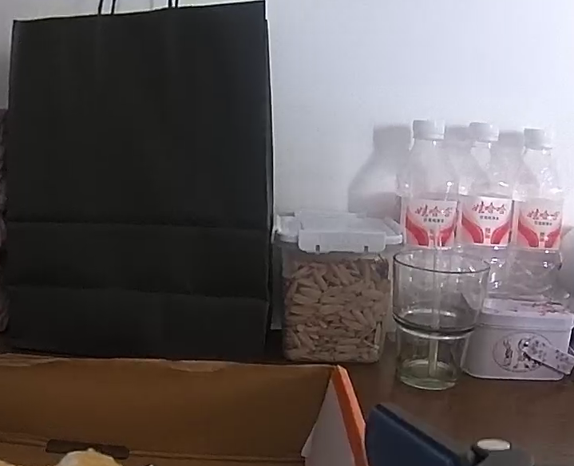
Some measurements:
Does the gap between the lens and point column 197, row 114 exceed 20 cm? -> Yep.
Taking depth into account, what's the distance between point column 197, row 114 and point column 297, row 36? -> 16.6 cm.
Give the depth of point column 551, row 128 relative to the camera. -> 62.0 cm.
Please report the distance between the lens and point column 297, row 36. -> 60.8 cm.
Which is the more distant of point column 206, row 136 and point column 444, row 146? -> Point column 444, row 146.
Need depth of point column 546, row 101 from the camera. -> 61.4 cm.
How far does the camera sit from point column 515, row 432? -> 42.4 cm.
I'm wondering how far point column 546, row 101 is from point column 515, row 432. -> 37.1 cm.
